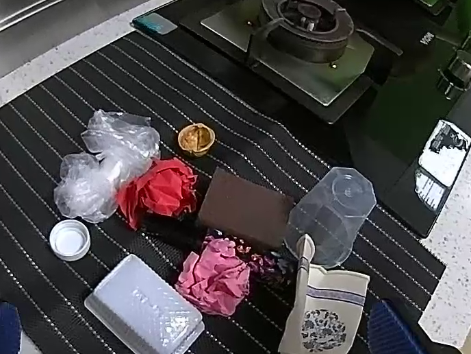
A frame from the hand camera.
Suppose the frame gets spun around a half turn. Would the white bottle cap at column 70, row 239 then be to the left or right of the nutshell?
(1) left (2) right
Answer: (2) right
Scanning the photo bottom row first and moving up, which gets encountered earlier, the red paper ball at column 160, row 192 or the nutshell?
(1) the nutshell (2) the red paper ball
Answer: (2) the red paper ball
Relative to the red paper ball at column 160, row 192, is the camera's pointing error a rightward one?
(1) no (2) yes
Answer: (2) yes
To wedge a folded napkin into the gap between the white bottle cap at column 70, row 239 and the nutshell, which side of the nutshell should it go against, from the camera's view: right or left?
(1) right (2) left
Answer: (2) left
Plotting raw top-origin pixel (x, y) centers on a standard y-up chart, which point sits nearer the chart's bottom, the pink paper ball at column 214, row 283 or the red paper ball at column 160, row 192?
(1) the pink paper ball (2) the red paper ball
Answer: (2) the red paper ball
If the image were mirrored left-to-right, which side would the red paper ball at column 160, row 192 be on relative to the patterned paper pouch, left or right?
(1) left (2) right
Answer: (2) right
